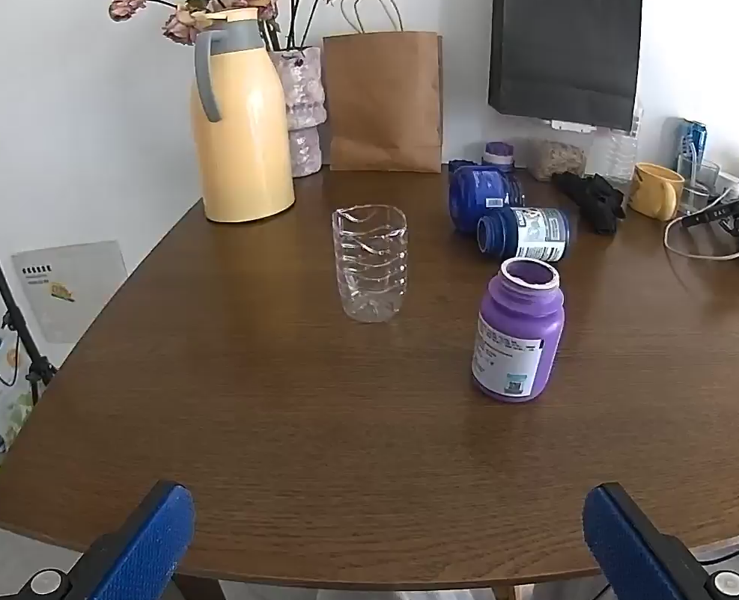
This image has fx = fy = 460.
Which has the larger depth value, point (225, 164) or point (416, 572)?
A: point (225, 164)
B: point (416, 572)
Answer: A
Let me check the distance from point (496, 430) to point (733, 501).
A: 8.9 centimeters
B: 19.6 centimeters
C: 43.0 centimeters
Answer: B
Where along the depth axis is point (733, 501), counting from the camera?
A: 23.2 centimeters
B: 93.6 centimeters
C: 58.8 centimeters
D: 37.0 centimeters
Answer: A
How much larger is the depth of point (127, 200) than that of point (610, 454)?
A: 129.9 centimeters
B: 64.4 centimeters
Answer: B
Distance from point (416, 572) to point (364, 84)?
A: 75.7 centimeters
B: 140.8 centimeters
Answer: A
